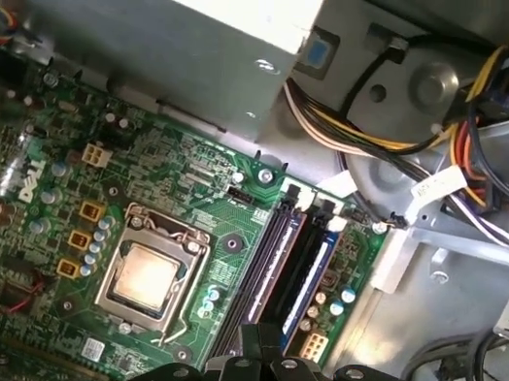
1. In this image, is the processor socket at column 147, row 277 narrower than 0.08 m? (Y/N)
Y
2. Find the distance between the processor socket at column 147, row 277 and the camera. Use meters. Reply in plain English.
In this image, the depth of the processor socket at column 147, row 277 is roughly 0.223 m.
